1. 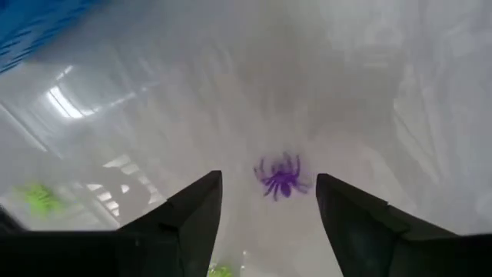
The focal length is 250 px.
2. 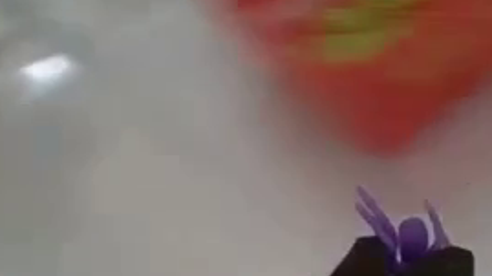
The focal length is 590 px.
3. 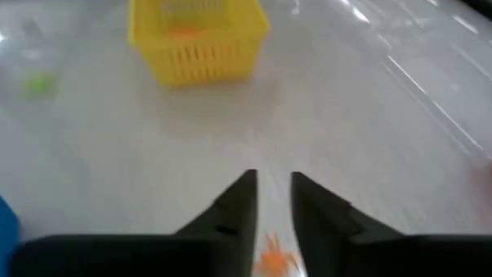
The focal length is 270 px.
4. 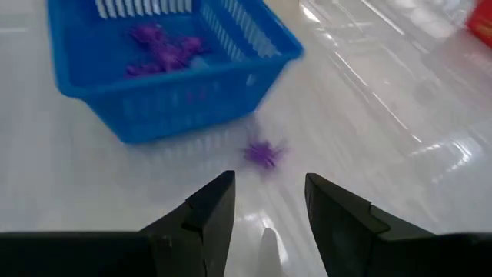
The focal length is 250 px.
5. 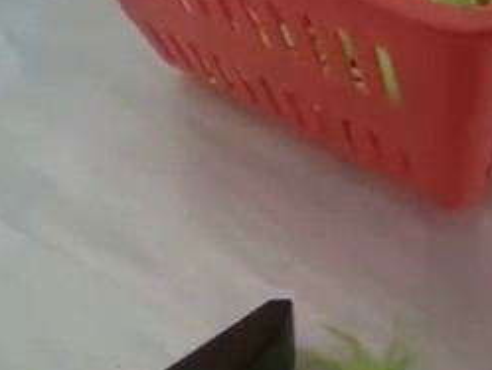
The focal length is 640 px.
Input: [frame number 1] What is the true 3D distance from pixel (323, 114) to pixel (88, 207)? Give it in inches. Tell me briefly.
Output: Measured in 3D, the distance from pixel (323, 114) to pixel (88, 207) is 7.3 inches.
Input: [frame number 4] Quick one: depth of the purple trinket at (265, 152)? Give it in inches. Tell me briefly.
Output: The range from the camera to the purple trinket at (265, 152) is 6.5 inches.
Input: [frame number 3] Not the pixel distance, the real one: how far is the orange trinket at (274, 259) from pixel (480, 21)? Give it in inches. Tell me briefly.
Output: Between the orange trinket at (274, 259) and pixel (480, 21), the distance is 16.3 inches.
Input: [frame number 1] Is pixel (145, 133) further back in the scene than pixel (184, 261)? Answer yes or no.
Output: Yes.
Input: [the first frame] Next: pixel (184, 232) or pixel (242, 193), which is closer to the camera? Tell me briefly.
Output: Depth-wise, of pixel (184, 232) and pixel (242, 193), the nearer is pixel (184, 232).
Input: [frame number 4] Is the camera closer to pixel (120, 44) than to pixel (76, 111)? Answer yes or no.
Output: No.
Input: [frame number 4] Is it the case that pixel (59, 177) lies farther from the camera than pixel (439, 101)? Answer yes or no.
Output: No.
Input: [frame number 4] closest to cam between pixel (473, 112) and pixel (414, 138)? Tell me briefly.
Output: The nearer to the camera, of pixel (473, 112) and pixel (414, 138), is pixel (414, 138).
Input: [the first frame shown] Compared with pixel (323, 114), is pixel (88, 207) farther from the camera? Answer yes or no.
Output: Yes.
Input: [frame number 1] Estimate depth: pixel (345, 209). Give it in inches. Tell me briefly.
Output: The depth of pixel (345, 209) is 3.2 inches.
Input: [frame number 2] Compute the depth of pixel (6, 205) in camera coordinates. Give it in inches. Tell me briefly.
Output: Pixel (6, 205) is at a depth of 10.4 inches.
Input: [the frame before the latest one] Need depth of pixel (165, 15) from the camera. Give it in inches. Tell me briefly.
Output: Pixel (165, 15) lies at roughly 8.6 inches from the camera.
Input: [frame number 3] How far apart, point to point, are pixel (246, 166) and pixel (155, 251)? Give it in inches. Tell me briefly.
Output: The 3D distance between pixel (246, 166) and pixel (155, 251) comes to 6.9 inches.
